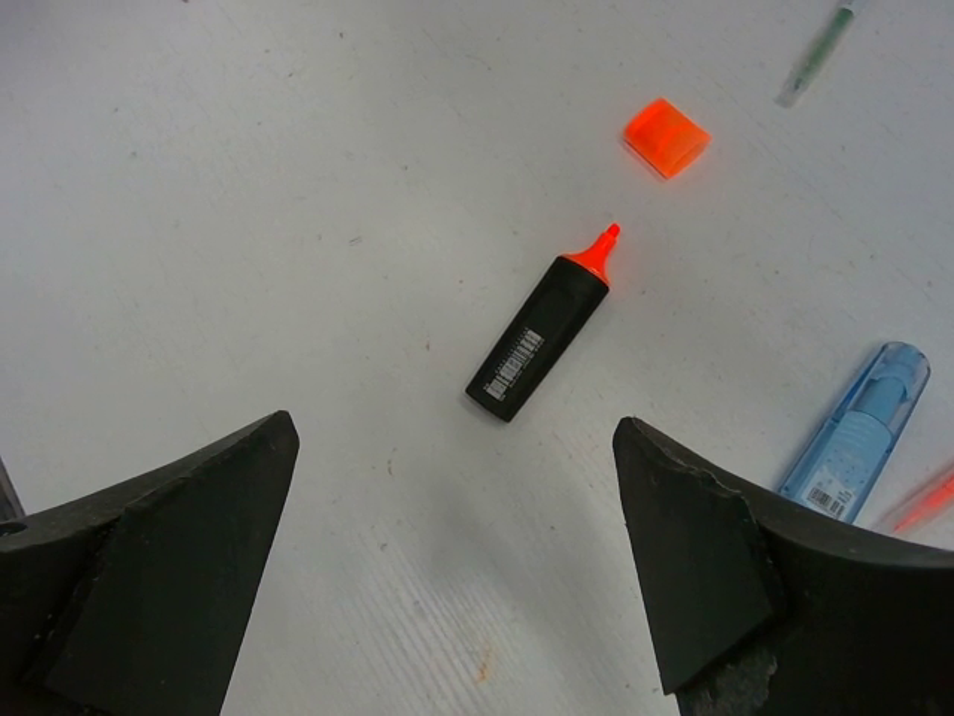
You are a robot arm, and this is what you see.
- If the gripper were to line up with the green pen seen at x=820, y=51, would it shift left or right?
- Right.
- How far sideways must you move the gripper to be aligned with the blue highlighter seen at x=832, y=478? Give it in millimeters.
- Right 141 mm.
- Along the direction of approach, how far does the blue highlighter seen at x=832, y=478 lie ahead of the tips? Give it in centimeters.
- 2.5 cm.
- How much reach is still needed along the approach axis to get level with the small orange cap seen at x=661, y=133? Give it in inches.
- 6.7 in.
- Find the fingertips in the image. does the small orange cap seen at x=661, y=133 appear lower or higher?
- Higher.
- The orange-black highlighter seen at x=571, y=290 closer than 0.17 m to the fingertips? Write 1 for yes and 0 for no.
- 1
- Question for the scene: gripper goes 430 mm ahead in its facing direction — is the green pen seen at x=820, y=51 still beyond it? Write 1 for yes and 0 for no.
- 0
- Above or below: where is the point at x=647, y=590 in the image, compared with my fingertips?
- Below.
